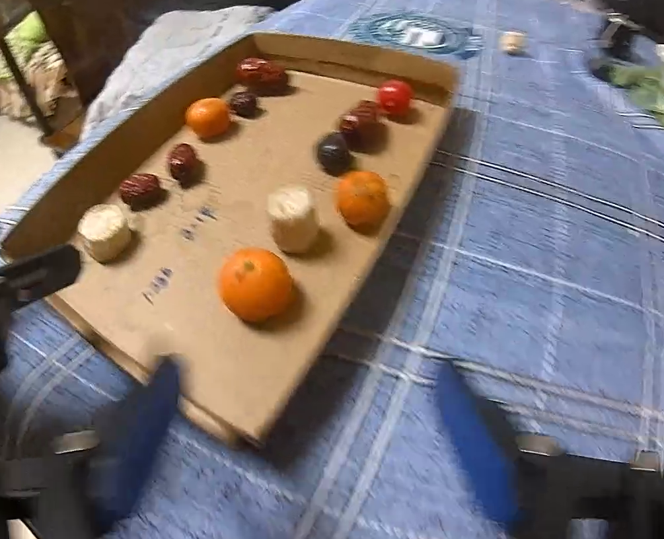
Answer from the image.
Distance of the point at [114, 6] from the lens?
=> 0.807m, roughly.
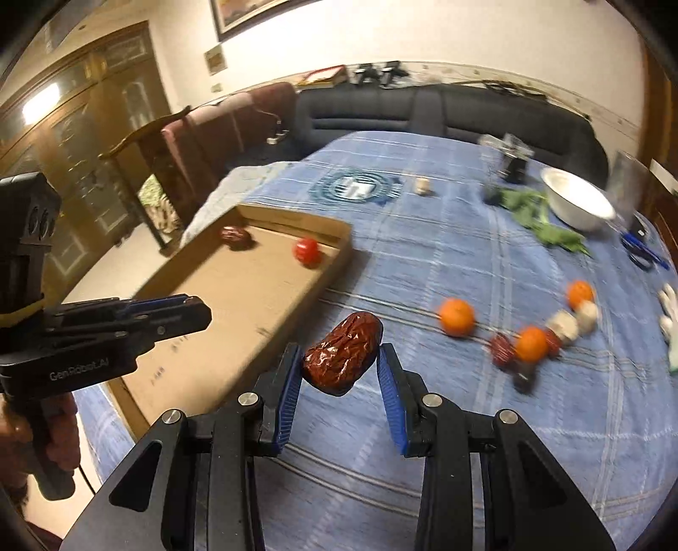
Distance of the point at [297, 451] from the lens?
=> 0.162m, roughly.
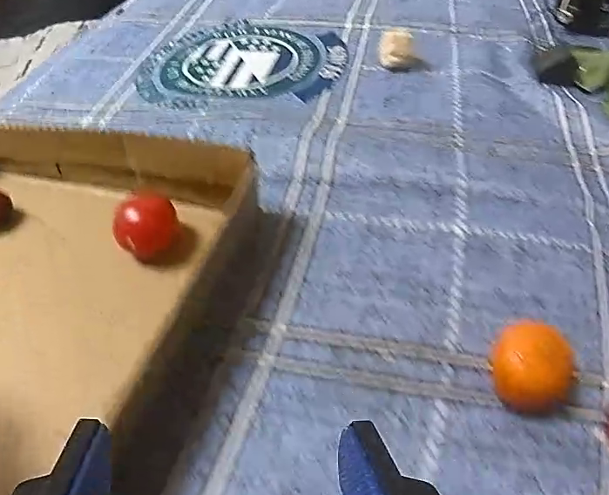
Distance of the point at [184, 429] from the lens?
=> 0.184m, roughly.
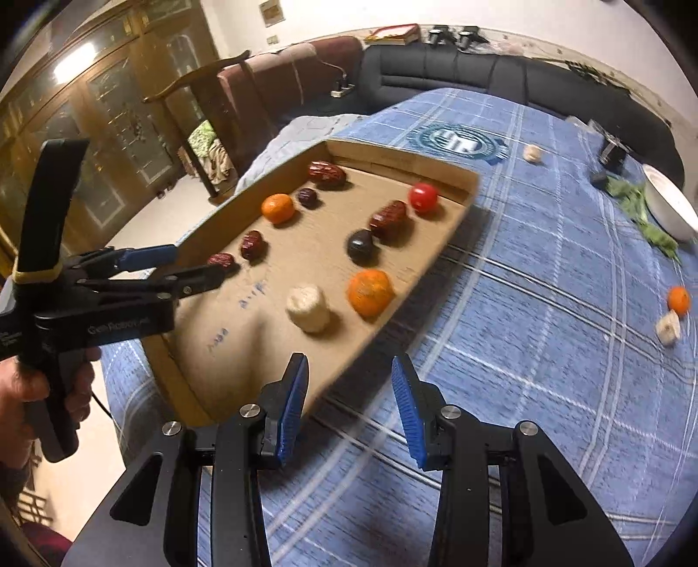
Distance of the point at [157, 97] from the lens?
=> 0.555m, roughly.
